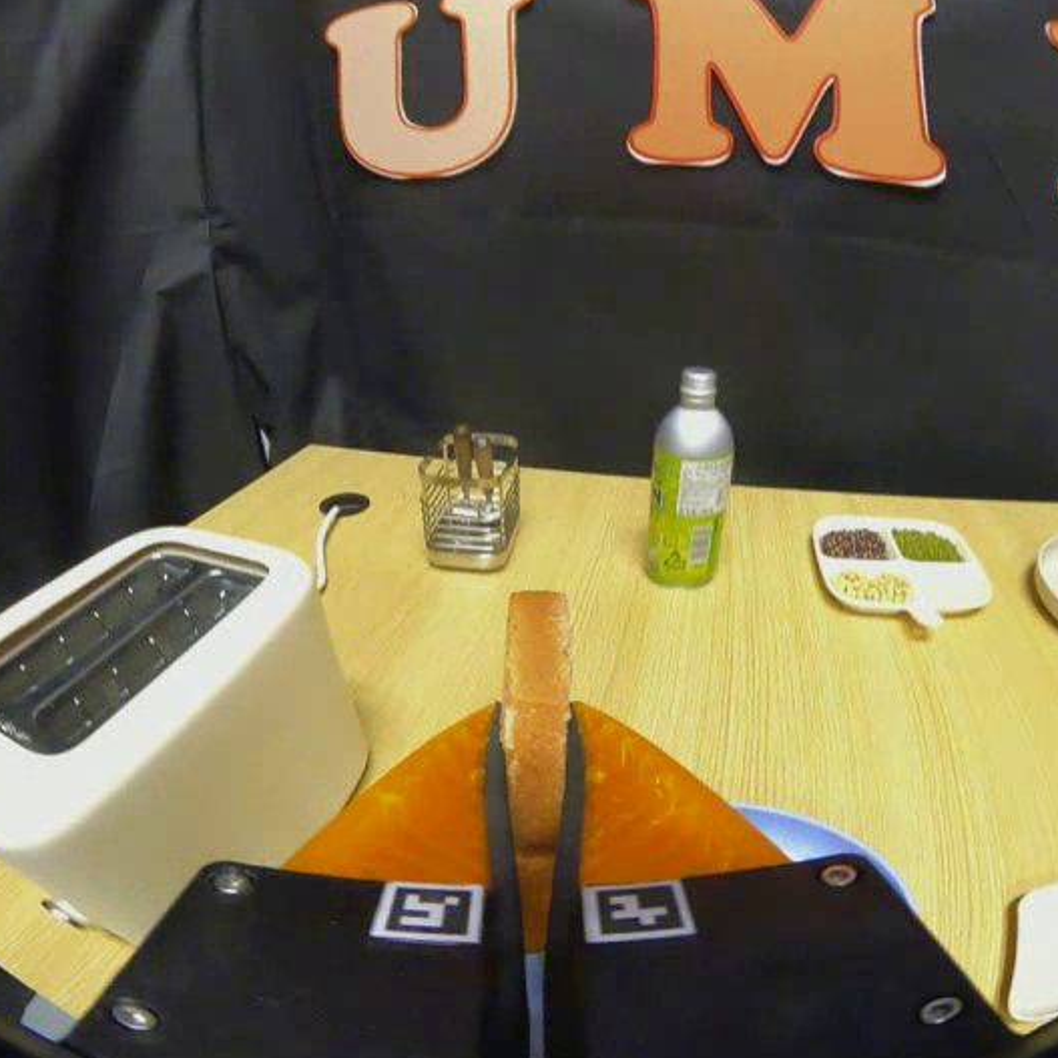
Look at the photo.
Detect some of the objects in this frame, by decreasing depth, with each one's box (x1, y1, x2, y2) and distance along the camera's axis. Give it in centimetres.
metal wire basket: [420, 426, 520, 570], 53.7 cm
green bottle: [646, 367, 735, 586], 49.4 cm
white divided plate: [809, 516, 992, 624], 47.5 cm

